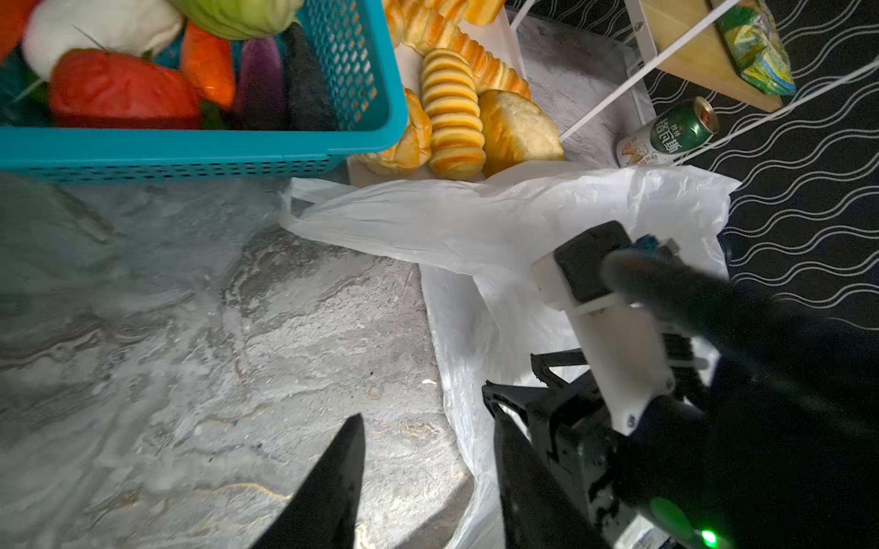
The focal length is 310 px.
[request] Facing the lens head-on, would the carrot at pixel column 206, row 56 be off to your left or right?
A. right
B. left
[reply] A. right
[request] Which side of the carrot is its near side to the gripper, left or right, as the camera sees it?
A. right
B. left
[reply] A. right
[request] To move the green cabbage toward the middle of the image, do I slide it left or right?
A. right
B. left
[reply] A. right
